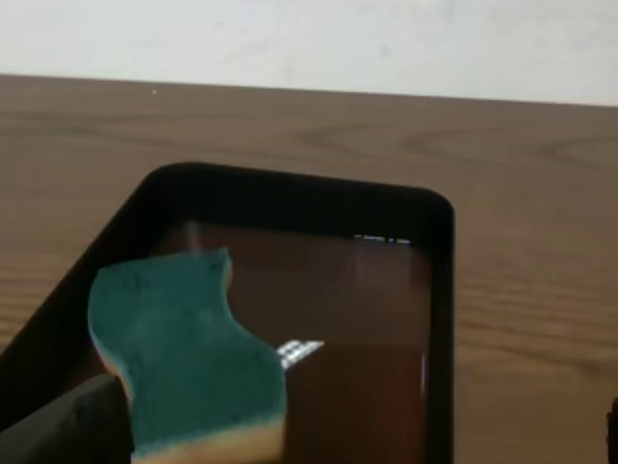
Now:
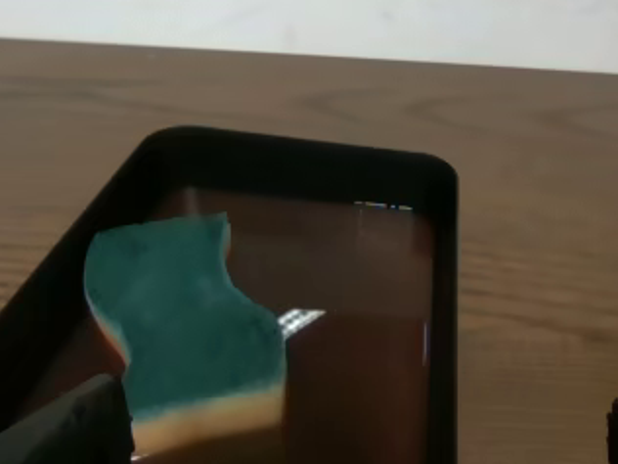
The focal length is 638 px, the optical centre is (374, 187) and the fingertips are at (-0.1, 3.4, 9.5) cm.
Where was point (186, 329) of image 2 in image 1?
[188, 364]
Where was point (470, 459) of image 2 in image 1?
out of view
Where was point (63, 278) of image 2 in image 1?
[68, 314]
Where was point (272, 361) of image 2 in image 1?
[273, 394]
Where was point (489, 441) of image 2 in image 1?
out of view
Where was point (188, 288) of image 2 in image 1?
[190, 323]
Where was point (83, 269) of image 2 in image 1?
[87, 304]
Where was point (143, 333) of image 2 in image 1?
[146, 369]
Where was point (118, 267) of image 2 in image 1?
[121, 302]
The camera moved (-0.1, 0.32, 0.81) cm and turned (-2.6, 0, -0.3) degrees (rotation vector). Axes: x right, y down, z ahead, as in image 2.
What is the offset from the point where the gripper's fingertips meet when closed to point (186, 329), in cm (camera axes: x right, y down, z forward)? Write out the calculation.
Match in image 1: (188, 364)
Lens distortion: small
Corrected for the turn = (188, 364) rotated by (2.6, 0, 0.3) degrees = (189, 332)
Disparity in x = 189 - 186 = 3 px, too small to triangulate
Estimated depth: about 27.1 cm
Right of the camera = (x - centre x) * depth / focal length = (186 - 374) * 27.1 / 638 = -8.0 cm
Down from the camera = (y - centre y) * depth / focal length = (329 - 187) * 27.1 / 638 = 6.0 cm
From the fingertips = (right, down, depth) - fingertips = (-8.0, 6.0, 27.1) - (-0.1, 3.4, 9.5) = (-7.9, 2.6, 17.6) cm
Between the fingers? no
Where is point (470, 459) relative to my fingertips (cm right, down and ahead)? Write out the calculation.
Match in image 1: out of view, so can't triangulate
Estimated depth: about 26.3 cm
Right of the camera = (x - centre x) * depth / focal length = (470 - 374) * 26.3 / 638 = 4.0 cm
Down from the camera = (y - centre y) * depth / focal length = (459 - 187) * 26.3 / 638 = 11.2 cm
From the fingertips = (right, down, depth) - fingertips = (4.0, 11.2, 26.3) - (-0.1, 3.4, 9.5) = (4.1, 7.8, 16.8) cm
Between the fingers? no
